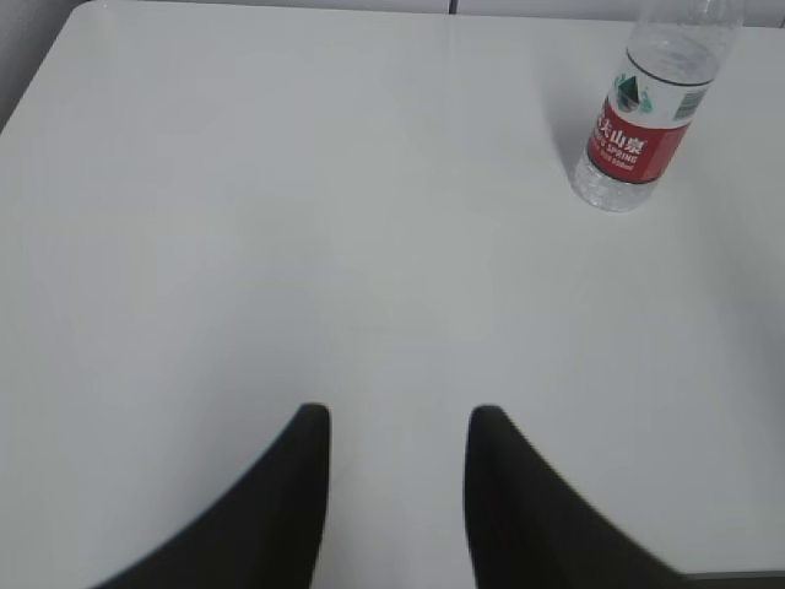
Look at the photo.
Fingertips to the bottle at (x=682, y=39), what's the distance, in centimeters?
35.2 centimeters from the fingertips.
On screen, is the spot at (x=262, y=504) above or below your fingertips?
The spot at (x=262, y=504) appears below the fingertips in the image.
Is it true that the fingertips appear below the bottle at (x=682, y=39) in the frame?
Yes.
